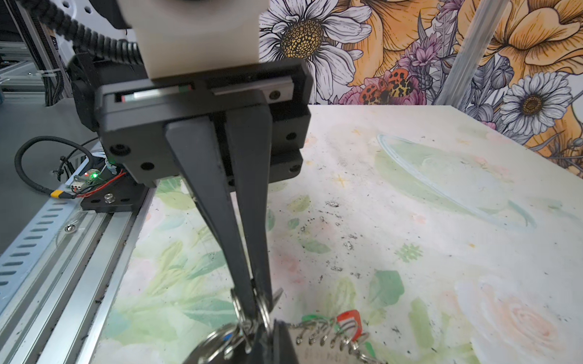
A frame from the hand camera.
If you measured straight from point x=21, y=228 to point x=526, y=140 with a ruler, what would you get?
Options: 59.2 cm | 90.5 cm | 138.2 cm
Answer:
90.5 cm
Given 42 cm, is point x=348, y=101 nearer the camera than that?
Options: Yes | No
Answer:
No
What is the distance between the camera and point x=86, y=361?
Options: 17.4 cm | 10.4 cm
Answer:
17.4 cm
